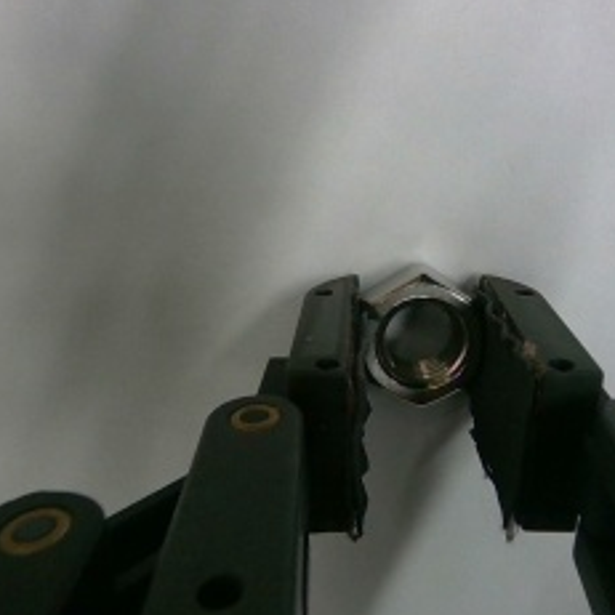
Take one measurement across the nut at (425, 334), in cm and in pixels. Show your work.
Real size ≈ 1.6 cm
Opposite edges: (367, 337), (473, 333)
Size in the image = √((473 - 367)² + (337 - 333)²) = 106 px
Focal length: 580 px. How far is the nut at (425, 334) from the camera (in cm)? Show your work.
Distance from the camera = focal length · real size / size in the image = 580 · 1.6 / 106 = 8.8 cm
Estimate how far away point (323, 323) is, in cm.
8.1
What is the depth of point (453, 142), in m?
0.102
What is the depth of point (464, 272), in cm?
10.7
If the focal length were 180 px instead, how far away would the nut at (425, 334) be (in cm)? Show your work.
Distance from the camera = focal length · real size / size in the image = 180 · 1.6 / 106 = 2.7 cm
